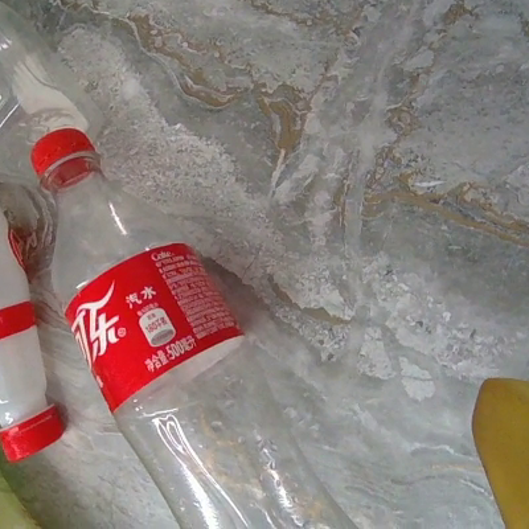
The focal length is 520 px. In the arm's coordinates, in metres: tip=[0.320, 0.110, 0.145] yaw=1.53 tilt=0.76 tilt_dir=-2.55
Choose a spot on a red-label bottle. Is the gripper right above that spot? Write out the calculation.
Red-label bottle: at (155, 329)
Where the gripper would land: (379, 340)
Gap right in the picture: about -0.067 m
Gap up in the picture: about 0.007 m
Picture right, in the arm's axes = (cos(yaw), sin(yaw)) = (cos(1.53), sin(1.53)) = (0.041, 0.999)
Picture up, in the arm's axes = (-sin(yaw), cos(yaw)) = (-0.999, 0.041)
Move = gap right * picture right + gap up * picture up = -0.067 * (0.041, 0.999) + 0.007 * (-0.999, 0.041) = (-0.010, -0.067) m
New position = tip + move = (0.320, 0.110) + (-0.010, -0.067) = (0.310, 0.043) m
Distance to move = sqrt((-0.010)^2 + (-0.067)^2) = 0.068 m
Lined up (within 0.02 m)? 0.068 >= 0.02, so no
